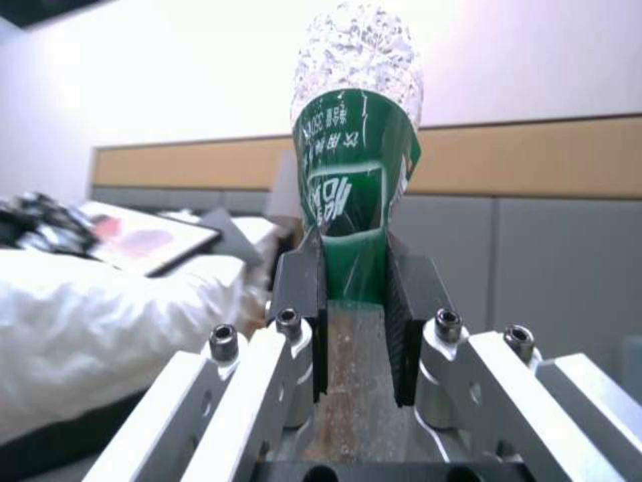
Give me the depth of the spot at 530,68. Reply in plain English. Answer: Seen from the camera, the spot at 530,68 lies at a depth of 116.2 cm.
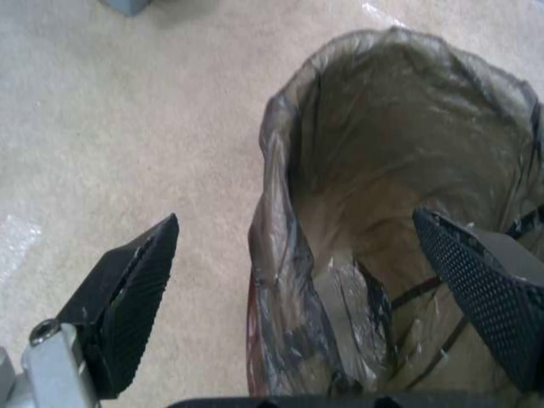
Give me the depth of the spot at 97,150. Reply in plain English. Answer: Seen from the camera, the spot at 97,150 lies at a depth of 40.4 cm.
